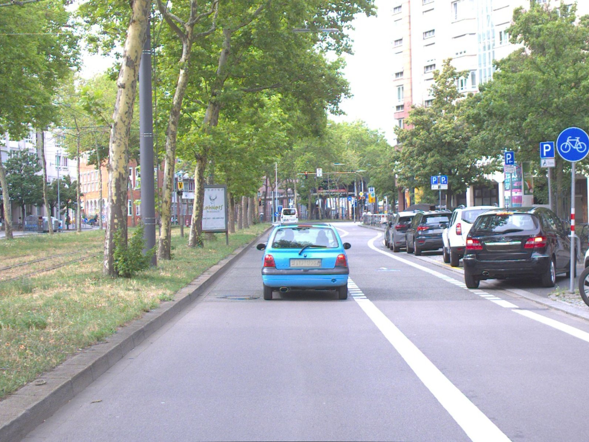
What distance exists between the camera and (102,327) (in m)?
14.7

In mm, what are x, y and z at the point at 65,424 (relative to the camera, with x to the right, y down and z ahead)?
(-1643, 1446, 9046)

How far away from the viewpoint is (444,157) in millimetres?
68355

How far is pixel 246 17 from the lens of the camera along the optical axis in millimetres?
43407

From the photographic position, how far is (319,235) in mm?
22183

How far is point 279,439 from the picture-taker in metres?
8.50

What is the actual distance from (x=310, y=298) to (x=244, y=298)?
123 centimetres

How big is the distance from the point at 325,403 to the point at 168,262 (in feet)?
69.0

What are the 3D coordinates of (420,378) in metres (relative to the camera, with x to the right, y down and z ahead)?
(1.16, 1.43, 11.60)

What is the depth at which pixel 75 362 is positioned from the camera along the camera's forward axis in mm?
11573

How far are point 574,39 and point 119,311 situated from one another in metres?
28.4

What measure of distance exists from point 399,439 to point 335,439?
43 cm

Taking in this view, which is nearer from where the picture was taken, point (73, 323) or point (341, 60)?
point (73, 323)

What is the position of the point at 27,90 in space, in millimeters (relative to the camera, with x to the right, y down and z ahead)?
(-12583, -6077, 59302)

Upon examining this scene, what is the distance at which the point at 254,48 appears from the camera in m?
53.1

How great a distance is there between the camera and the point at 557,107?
3615 centimetres

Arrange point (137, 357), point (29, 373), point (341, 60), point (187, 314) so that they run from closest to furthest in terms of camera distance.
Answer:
1. point (29, 373)
2. point (137, 357)
3. point (187, 314)
4. point (341, 60)

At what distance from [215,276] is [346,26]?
21367 millimetres

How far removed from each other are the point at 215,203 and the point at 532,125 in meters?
11.9

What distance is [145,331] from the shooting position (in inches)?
581

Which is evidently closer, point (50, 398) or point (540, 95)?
point (50, 398)

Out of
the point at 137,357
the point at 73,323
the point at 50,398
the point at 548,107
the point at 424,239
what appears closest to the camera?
the point at 50,398

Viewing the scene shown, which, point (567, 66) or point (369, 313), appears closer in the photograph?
point (369, 313)
